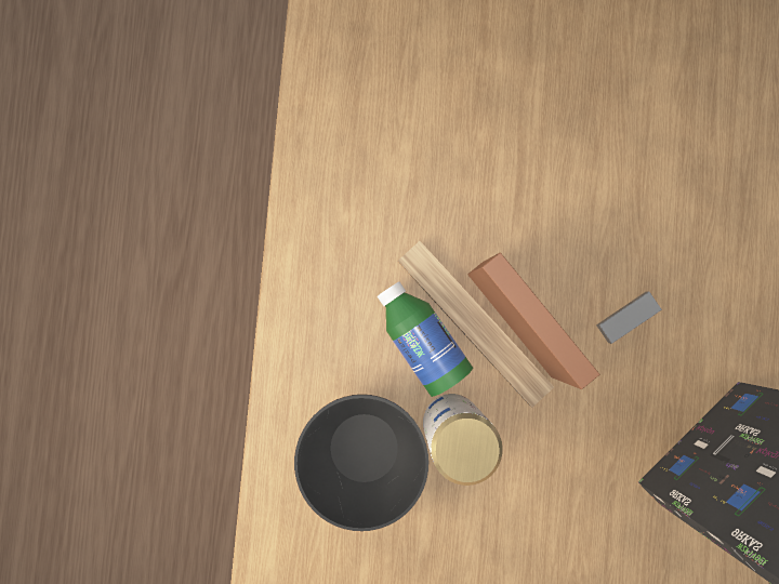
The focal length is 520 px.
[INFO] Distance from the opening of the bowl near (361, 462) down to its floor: 58mm
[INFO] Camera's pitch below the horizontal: 88 degrees
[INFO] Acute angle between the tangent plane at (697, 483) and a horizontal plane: 90 degrees
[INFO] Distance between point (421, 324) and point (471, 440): 130mm
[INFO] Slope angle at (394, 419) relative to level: 53 degrees
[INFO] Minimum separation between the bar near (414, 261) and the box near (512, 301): 6mm
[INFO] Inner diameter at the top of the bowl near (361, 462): 132mm
